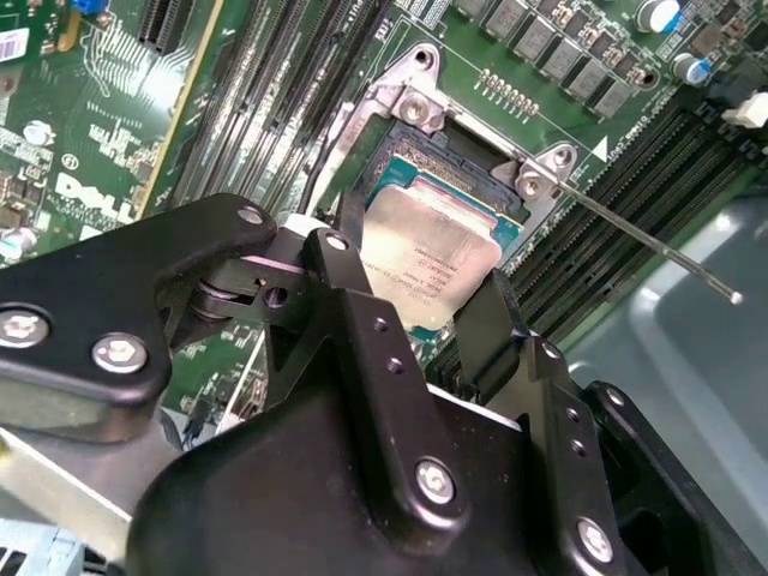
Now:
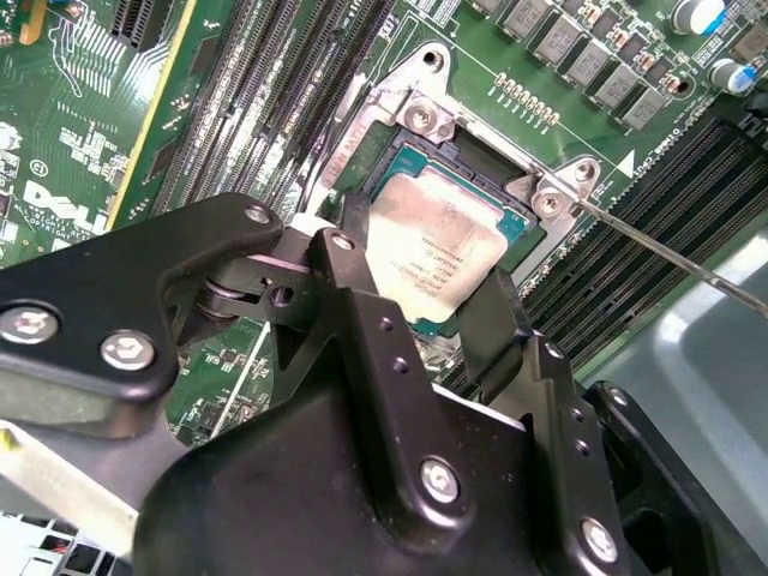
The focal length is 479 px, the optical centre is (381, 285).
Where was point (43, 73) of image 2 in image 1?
[75, 76]
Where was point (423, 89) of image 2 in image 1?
[415, 85]
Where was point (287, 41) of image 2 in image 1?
[293, 44]
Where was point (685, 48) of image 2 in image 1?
[648, 44]
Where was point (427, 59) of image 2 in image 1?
[419, 58]
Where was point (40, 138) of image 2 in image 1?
[71, 134]
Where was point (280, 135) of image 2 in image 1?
[287, 127]
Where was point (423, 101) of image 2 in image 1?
[415, 95]
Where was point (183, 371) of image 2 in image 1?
[196, 352]
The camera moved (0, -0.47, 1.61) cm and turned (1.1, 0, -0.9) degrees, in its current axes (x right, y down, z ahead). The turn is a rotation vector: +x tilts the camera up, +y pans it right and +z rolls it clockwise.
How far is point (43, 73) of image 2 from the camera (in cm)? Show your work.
Match in image 1: (75, 76)
Lens distortion: small
Corrected for the turn = (75, 76) rotated by (-1.1, 0, 0.9) degrees = (81, 82)
Parallax in x = 81 - 43 = 38 px
Pixels from centre = 81 - 381 = -300 px
Depth = (focal length · move right - pixels from centre · move ahead) / parallax = (479 · 0 - (-300) · 1.61) / 38 = (0 - (-483)) / 38 = 483 / 38 = 12.7 cm
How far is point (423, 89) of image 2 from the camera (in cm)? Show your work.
Match in image 1: (415, 85)
Lens distortion: small
Corrected for the turn = (415, 85) rotated by (-1.1, 0, 0.9) degrees = (418, 96)
Parallax in y = 96 - 89 = 7 px, too small to triangulate
Estimated depth ≈ 12.7 cm
